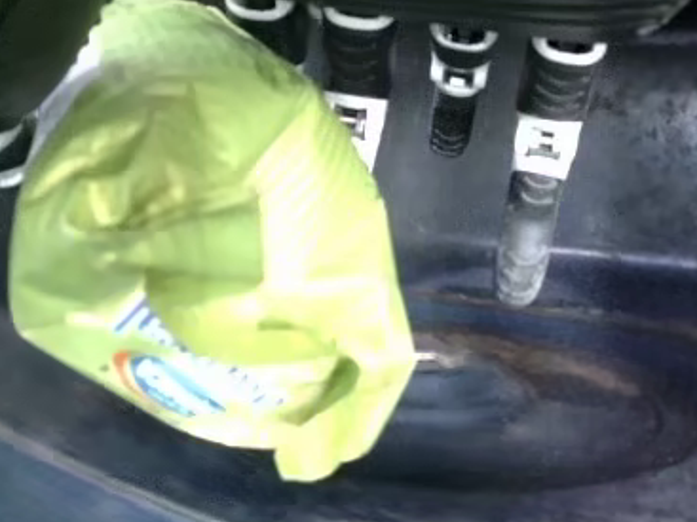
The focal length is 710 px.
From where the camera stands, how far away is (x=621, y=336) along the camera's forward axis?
0.304m

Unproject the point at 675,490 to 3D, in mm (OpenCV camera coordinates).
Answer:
(69, 51, 138)

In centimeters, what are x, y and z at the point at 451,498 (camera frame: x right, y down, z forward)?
(2.0, 4.8, 13.9)

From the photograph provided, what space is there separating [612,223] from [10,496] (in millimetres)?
308

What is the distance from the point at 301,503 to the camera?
0.134 metres

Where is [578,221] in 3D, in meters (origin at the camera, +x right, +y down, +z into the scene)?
(0.122, -0.020, 0.364)

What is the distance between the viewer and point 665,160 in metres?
0.341

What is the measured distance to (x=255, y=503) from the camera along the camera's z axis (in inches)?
5.22

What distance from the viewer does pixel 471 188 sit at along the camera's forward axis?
0.386 m

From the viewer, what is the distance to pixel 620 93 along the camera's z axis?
347 mm

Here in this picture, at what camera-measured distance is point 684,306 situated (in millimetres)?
327

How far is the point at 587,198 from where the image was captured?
1.184 ft

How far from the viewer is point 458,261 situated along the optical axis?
38.7 centimetres
